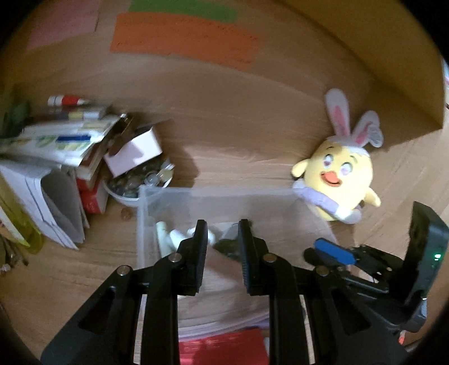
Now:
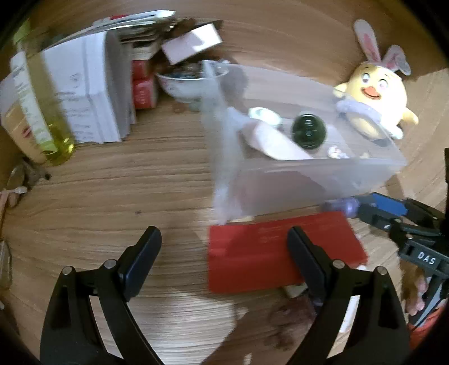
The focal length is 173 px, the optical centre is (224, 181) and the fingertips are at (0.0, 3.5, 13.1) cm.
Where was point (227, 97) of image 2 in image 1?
[157, 214]
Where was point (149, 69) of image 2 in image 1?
[96, 180]
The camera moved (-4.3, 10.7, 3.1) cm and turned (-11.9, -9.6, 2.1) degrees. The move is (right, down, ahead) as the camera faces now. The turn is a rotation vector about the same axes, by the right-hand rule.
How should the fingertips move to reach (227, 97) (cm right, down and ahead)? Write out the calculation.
In image 1: (157, 214)
Lens distortion: too large to triangulate
Depth ≈ 20.8 cm
Right of the camera ≈ 0.4 cm
Down from the camera ≈ -11.0 cm
Offset = (right, down, depth) - fingertips = (0.4, -11.0, 20.8) - (0.0, 3.5, 13.1) = (0.4, -14.5, 7.7) cm
Between the fingers? no
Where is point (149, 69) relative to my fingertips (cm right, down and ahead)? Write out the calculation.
In image 1: (96, 180)
Lens distortion: too large to triangulate
Depth ≈ 17.1 cm
Right of the camera ≈ -9.5 cm
Down from the camera ≈ -14.2 cm
Offset = (right, down, depth) - fingertips = (-9.5, -14.2, 17.1) - (0.0, 3.5, 13.1) = (-9.5, -17.7, 4.0) cm
Between the fingers? no
